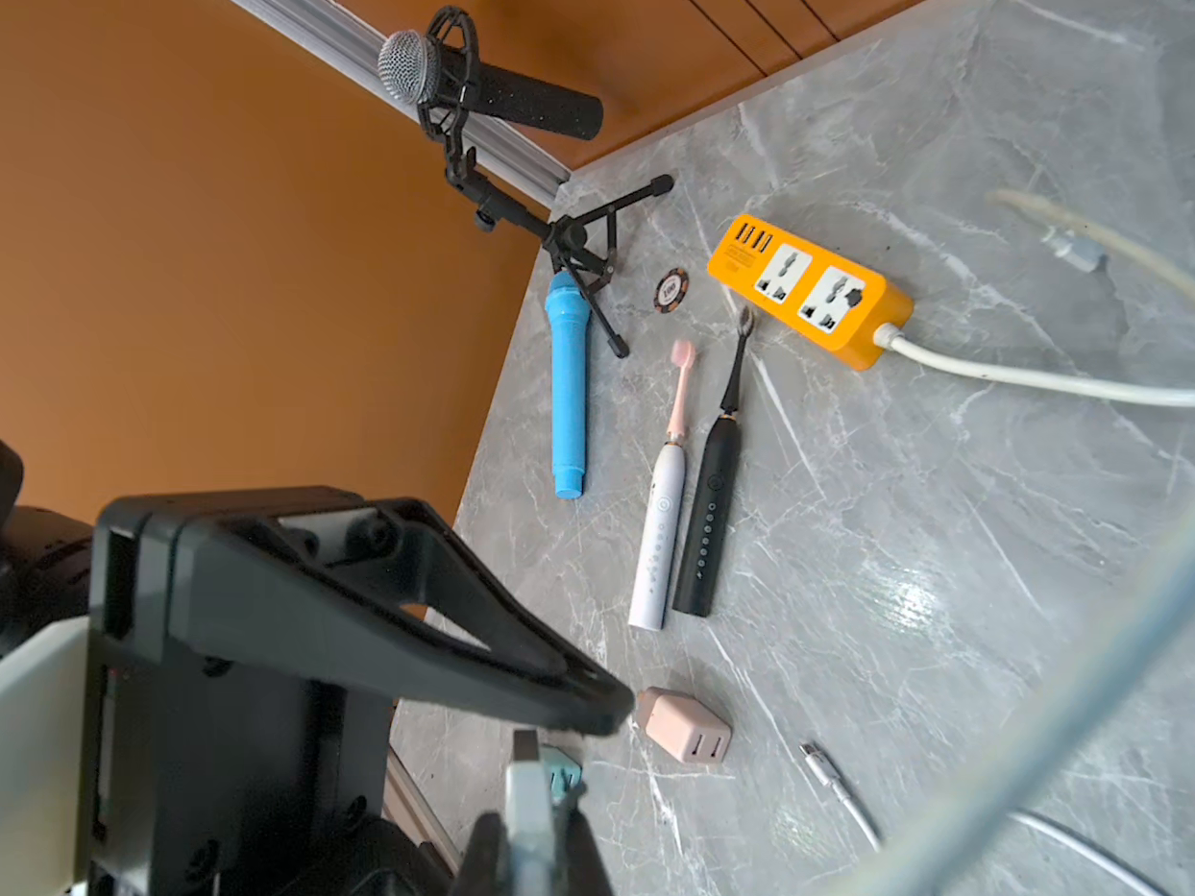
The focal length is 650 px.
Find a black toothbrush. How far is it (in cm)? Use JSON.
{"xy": [701, 549], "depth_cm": 45.3}
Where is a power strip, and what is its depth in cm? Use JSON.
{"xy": [823, 293], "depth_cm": 41.3}
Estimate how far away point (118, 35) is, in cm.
63.5
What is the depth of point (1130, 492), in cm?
28.6
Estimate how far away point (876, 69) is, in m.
0.467
